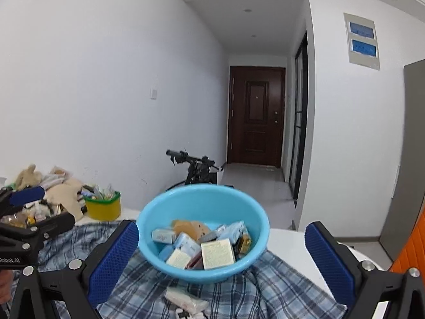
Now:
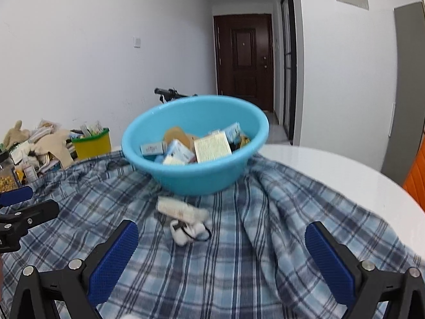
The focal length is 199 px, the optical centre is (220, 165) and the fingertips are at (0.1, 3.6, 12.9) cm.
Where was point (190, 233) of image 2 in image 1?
out of view
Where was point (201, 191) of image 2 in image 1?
[203, 282]
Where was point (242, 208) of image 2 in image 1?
[237, 302]
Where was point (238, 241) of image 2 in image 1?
out of view
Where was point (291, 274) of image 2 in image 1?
out of view
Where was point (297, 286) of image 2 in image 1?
out of view
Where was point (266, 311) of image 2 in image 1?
out of view
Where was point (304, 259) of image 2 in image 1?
out of view
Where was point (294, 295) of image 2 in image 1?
out of view
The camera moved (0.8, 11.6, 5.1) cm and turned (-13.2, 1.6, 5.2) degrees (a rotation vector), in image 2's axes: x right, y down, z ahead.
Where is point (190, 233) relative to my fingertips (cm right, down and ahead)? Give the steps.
Match in image 1: out of view, so can't triangulate
Depth by eye ≈ 28.2 cm
Right of the camera ≈ -4.5 cm
Down from the camera ≈ 10.1 cm
From the fingertips = (right, down, depth) - fingertips = (-4.5, 10.1, 28.2) - (0.1, 3.6, 12.9) = (-4.6, 6.5, 15.3) cm
Would the fingertips close on that exact spot? no
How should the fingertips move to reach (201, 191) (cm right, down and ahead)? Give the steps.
Match in image 1: (203, 282)
Lens distortion: too large to triangulate
Depth by eye ≈ 37.6 cm
Right of the camera ≈ -3.5 cm
Down from the camera ≈ 5.1 cm
From the fingertips = (right, down, depth) - fingertips = (-3.5, 5.1, 37.6) - (0.1, 3.6, 12.9) = (-3.6, 1.5, 24.7) cm
Would the fingertips close on that exact spot? no
